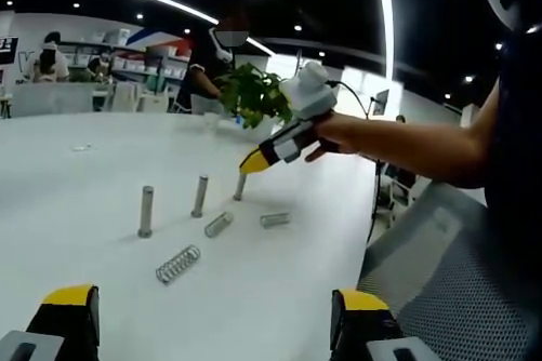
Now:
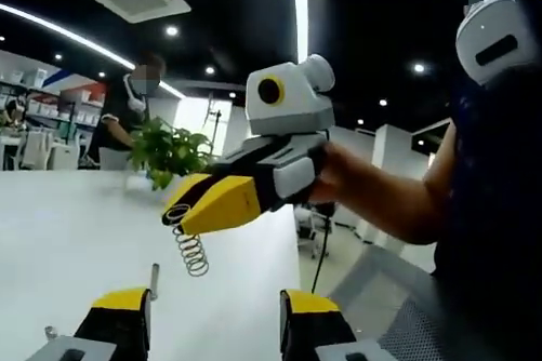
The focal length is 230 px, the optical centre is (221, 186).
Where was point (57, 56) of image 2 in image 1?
[139, 16]
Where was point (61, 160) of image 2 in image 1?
[150, 108]
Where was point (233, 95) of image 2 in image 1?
[322, 54]
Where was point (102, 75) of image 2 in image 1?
[187, 31]
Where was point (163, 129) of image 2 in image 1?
[254, 73]
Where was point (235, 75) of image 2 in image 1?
[323, 33]
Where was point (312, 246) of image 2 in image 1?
[388, 218]
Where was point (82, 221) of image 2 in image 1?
[176, 145]
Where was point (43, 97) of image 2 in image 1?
[128, 54]
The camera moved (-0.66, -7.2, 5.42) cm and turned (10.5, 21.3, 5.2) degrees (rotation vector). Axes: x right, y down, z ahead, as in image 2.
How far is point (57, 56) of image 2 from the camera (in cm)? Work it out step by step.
Same point in image 1: (139, 16)
Lens distortion: too large to triangulate
Depth by eye ≈ 349.8 cm
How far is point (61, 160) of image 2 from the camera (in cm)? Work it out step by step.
Same point in image 1: (150, 108)
Lens distortion: too large to triangulate
Depth by eye ≈ 243.7 cm
